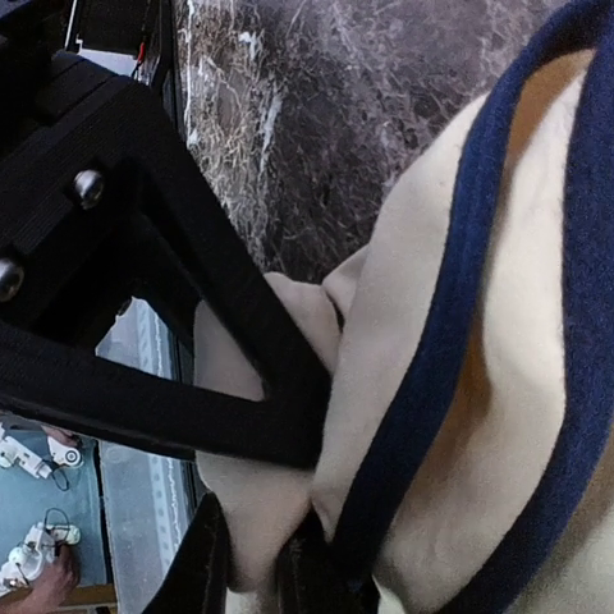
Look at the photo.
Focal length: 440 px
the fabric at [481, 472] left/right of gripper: right
